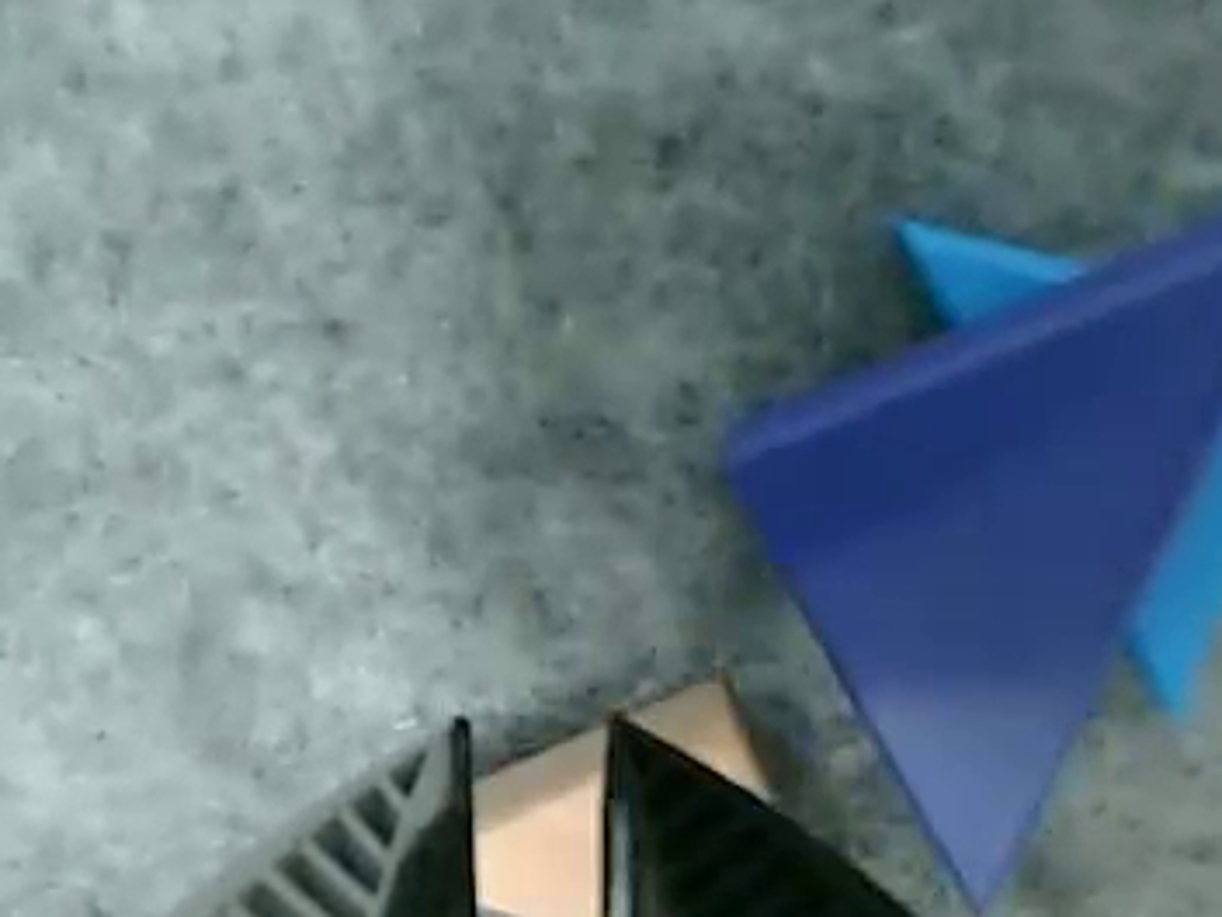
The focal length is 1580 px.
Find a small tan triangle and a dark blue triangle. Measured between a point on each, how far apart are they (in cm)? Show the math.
Small tan triangle: at (546, 845), depth ≈ 13.4 cm
Dark blue triangle: at (1022, 508), depth ≈ 11.5 cm
Gap in the image plane ≈ 4.5 cm
Depth gap = 13.4 - 11.5 = 1.9 cm
Straight-line distance = √(gap in the image plane² + depth gap²) = √(4.5² + 1.9²) = 4.9 cm
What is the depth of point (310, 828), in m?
0.11
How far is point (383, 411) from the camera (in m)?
0.13
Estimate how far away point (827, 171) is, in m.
0.13
